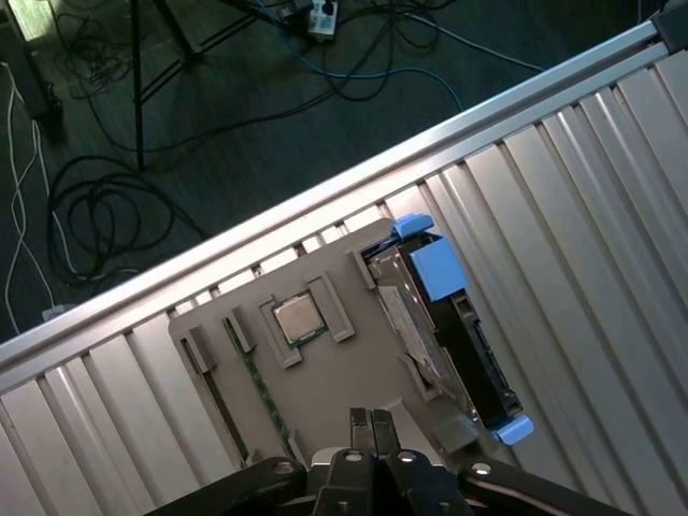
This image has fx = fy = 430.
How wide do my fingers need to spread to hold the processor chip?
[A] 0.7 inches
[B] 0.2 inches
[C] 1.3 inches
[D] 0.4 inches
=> C
